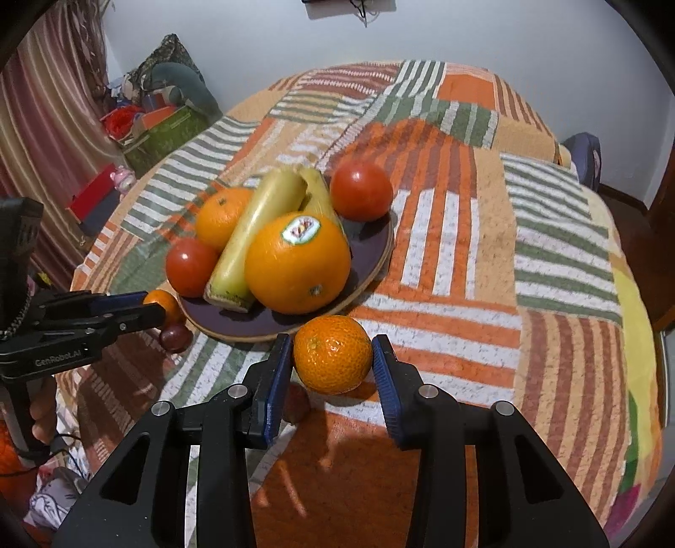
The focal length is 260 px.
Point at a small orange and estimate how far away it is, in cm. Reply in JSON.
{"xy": [331, 347], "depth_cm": 10.6}
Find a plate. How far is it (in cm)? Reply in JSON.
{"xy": [371, 240], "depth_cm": 19.3}
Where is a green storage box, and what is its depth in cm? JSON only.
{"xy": [186, 122], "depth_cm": 117.0}
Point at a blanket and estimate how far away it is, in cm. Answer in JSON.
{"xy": [507, 291], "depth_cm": 15.7}
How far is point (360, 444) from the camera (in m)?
0.114
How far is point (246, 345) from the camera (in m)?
0.168
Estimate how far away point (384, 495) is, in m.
0.093
